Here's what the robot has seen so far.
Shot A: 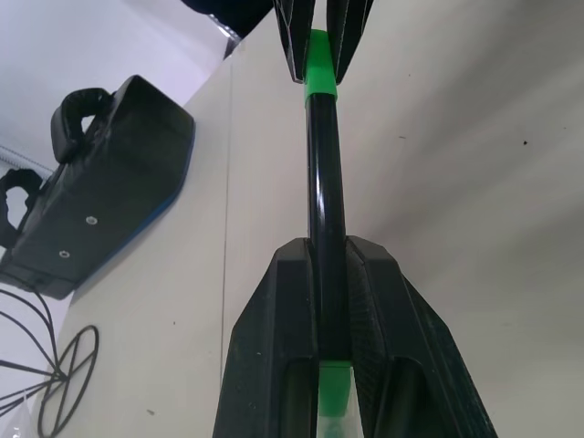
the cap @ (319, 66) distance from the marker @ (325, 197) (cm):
4.8
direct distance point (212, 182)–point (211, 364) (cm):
21.6
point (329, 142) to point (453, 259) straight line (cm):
9.4
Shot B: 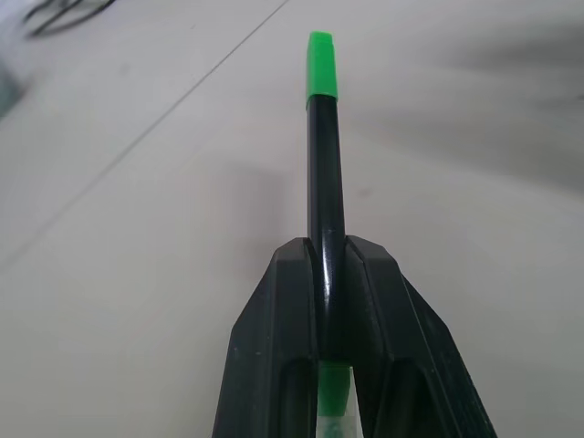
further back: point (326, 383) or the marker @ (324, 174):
marker @ (324, 174)
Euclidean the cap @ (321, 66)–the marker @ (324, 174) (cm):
4.4
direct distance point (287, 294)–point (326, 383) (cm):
2.6
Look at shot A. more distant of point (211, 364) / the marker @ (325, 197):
point (211, 364)
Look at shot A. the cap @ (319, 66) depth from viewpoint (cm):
11.8
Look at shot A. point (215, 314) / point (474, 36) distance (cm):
26.7
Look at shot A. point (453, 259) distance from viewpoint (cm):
16.6
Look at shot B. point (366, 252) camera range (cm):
8.1
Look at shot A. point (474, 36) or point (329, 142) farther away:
point (474, 36)
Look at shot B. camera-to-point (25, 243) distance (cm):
21.2
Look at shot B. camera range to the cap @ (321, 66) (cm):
12.2
